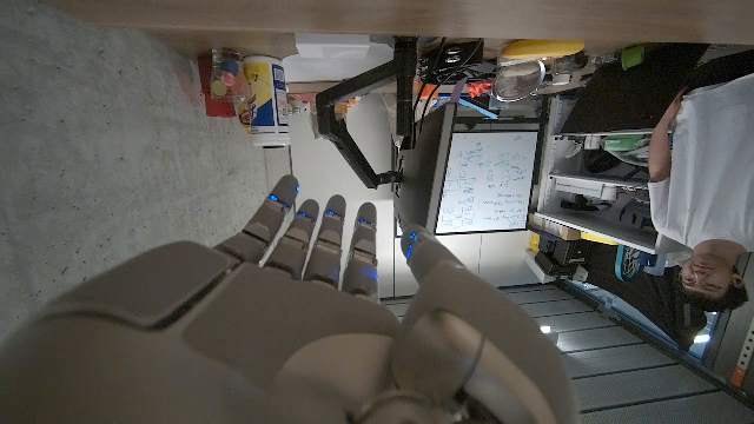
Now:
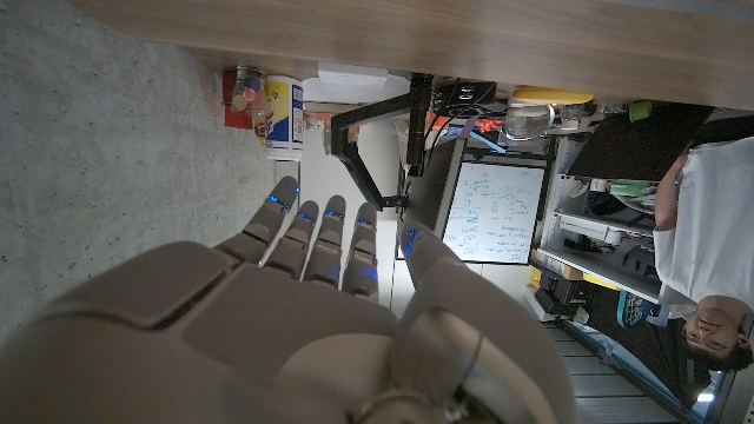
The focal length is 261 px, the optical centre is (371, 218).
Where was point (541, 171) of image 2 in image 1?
[534, 134]
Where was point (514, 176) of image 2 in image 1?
[507, 141]
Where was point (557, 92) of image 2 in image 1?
[547, 44]
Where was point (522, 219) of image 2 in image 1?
[518, 185]
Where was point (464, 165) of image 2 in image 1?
[456, 136]
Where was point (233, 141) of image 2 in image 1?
[218, 132]
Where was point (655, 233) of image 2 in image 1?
[650, 185]
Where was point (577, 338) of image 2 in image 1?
[578, 296]
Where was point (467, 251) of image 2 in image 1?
[465, 222]
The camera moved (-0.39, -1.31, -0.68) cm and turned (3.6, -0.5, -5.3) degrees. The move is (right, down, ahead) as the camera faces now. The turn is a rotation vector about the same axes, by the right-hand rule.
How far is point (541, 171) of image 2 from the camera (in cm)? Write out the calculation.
Same point in image 1: (534, 134)
Lens distortion: small
Without the rotation = (534, 134) rotated by (-3.6, 0.5, 5.3) degrees = (541, 167)
Disparity in y = 167 - 171 = -4 px, too small to triangulate
Estimated depth: about 214.2 cm
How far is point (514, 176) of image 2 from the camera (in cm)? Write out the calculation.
Same point in image 1: (507, 141)
Lens distortion: small
Without the rotation = (507, 141) rotated by (-3.6, 0.5, 5.3) degrees = (514, 171)
Disparity in y = 171 - 176 = -5 px, too small to triangulate
Estimated depth: about 212.0 cm
